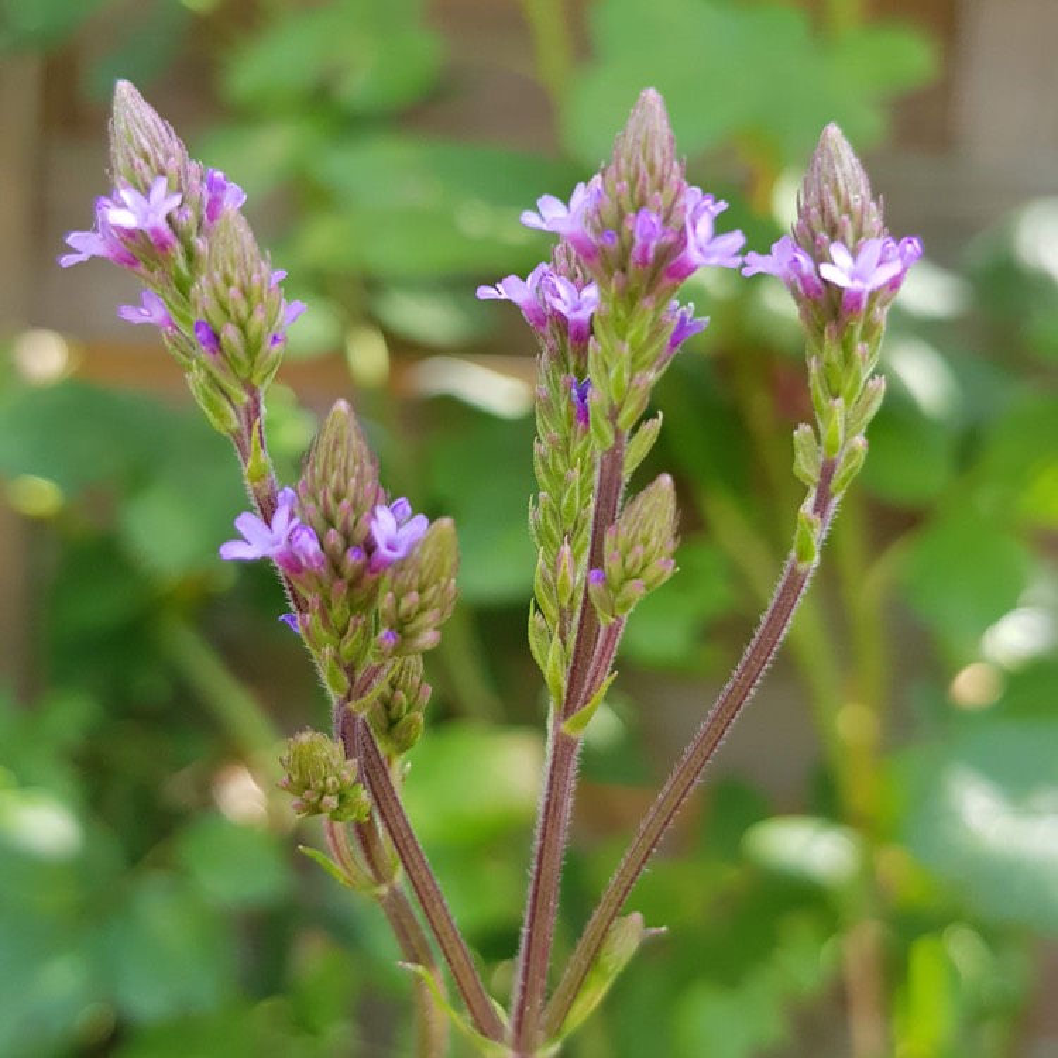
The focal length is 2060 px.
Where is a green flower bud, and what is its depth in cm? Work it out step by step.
Location: (343, 500)
Edge pixels: (335, 406), (351, 604)
Size in pixels = √((351 - 335)² + (604 - 406)²) = 199 px
True size ≈ 1.2 cm
Depth = focal length × true size / size in pixels = 2060 × 1.2 / 199 = 12.4 cm
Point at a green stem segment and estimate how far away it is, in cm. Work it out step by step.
Location: (691, 766)
Edge pixels: (548, 1037), (831, 461)
Size in pixels = √((831 - 548)² + (1037 - 461)²) = 642 px
True size ≈ 4.1 cm
Depth = focal length × true size / size in pixels = 2060 × 4.1 / 642 = 13.2 cm
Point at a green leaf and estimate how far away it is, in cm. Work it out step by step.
Location: (428, 208)
Edge pixels: (303, 227), (572, 185)
Size in pixels = √((572 - 303)² + (227 - 185)²) = 272 px
True size ≈ 3.6 cm
Depth = focal length × true size / size in pixels = 2060 × 3.6 / 272 = 27.3 cm
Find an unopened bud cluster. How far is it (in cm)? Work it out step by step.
Location: (835, 316)
Edge pixels: (810, 562), (840, 130)
Size in pixels = √((840 - 810)² + (562 - 130)²) = 433 px
True size ≈ 2.8 cm
Depth = focal length × true size / size in pixels = 2060 × 2.8 / 433 = 13.3 cm
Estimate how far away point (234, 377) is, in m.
0.131
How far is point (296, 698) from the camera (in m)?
0.354
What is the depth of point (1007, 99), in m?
0.318
